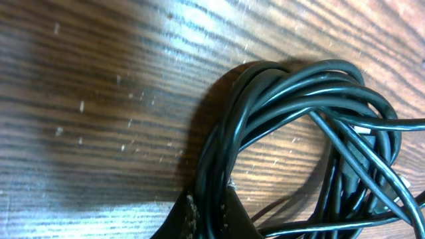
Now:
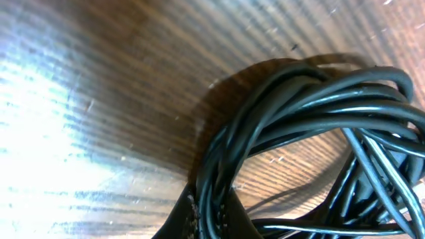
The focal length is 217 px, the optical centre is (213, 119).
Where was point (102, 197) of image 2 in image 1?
out of view
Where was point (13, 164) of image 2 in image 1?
out of view
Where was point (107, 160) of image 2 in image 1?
out of view
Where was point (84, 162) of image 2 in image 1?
out of view
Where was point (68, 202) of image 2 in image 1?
out of view
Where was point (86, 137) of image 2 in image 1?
out of view
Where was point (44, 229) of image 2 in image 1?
out of view
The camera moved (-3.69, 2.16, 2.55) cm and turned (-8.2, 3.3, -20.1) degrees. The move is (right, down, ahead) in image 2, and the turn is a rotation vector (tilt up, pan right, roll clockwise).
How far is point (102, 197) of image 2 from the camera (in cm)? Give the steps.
In image 1: out of view, so can't triangulate
Depth by eye ≈ 8.7 cm
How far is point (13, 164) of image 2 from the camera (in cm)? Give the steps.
In image 1: out of view, so can't triangulate
Depth by eye ≈ 6.8 cm
